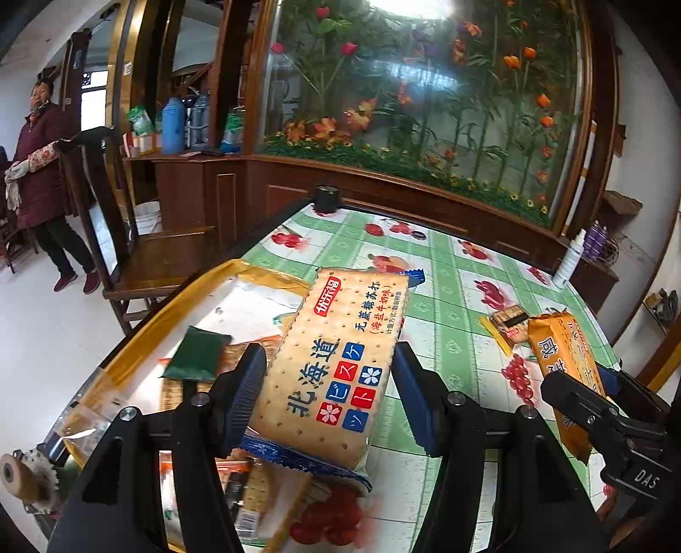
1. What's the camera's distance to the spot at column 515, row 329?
Estimated at 31.2 cm.
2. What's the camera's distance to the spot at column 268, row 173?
Estimated at 130.7 cm.
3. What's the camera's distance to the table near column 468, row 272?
Estimated at 47.8 cm.
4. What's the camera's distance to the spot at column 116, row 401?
Estimated at 13.9 cm.
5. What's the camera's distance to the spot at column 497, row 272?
Estimated at 49.8 cm.
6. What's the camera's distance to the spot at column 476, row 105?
Estimated at 92.2 cm.
